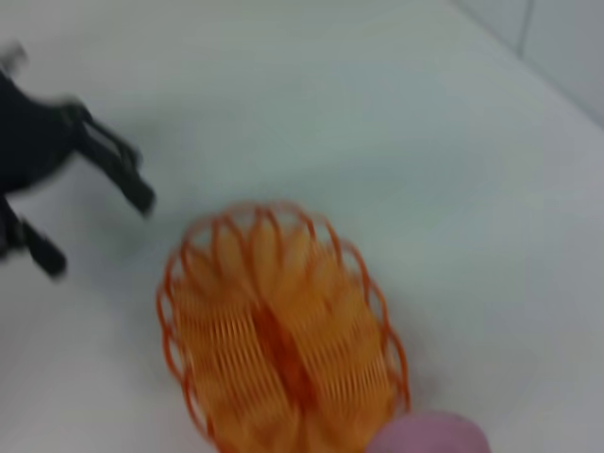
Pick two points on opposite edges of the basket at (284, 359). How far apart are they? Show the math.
Actual size ~ 14.0 cm
Edges: (175, 377), (382, 295)
Apparent size = sqrt((382 - 175)**2 + (377 - 295)**2) = 223 px
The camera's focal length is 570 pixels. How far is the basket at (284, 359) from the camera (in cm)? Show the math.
Distance = focal length * actual size / apparent size = 570 * 14.0 / 223 = 35.8 cm
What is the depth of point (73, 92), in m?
0.544
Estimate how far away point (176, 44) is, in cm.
58.5
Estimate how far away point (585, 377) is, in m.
0.333
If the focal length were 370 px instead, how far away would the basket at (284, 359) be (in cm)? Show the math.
Distance = focal length * actual size / apparent size = 370 * 14.0 / 223 = 23.2 cm
